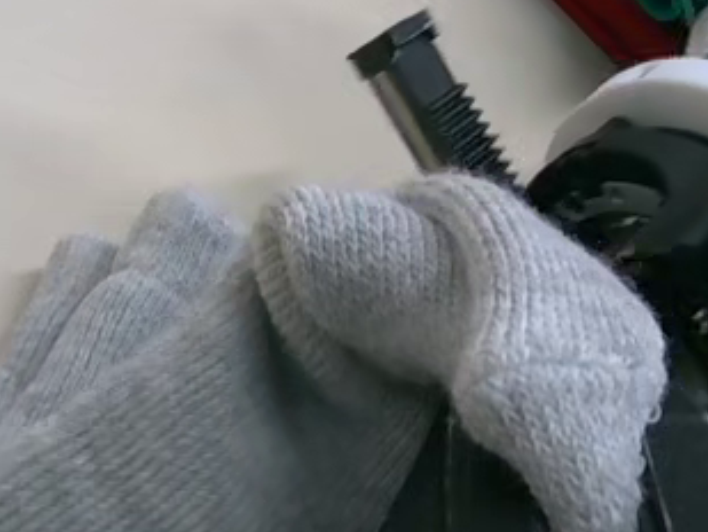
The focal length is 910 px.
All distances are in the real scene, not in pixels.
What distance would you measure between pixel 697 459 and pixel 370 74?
10.7 centimetres

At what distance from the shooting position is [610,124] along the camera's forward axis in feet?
0.548

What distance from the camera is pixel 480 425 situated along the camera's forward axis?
6.7 cm

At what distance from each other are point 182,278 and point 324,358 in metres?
0.047

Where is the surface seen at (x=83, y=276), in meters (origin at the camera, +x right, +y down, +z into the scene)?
(-0.037, 0.002, 0.131)

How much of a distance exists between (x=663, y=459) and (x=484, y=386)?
0.015 metres

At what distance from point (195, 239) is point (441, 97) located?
4.9cm

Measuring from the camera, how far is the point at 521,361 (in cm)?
6.8

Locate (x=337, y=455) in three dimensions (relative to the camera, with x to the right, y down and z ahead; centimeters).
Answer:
(-0.2, 1.9, 8.9)

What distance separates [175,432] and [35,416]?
0.025 metres

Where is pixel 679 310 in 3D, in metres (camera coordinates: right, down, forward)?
(0.047, 0.006, 0.127)

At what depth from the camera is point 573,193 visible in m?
0.163

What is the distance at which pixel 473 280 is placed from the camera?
0.253 feet

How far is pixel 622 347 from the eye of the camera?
72 millimetres

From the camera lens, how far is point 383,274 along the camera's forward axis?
0.083 m

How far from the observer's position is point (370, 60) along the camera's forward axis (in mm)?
160

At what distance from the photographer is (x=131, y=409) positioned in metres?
0.089
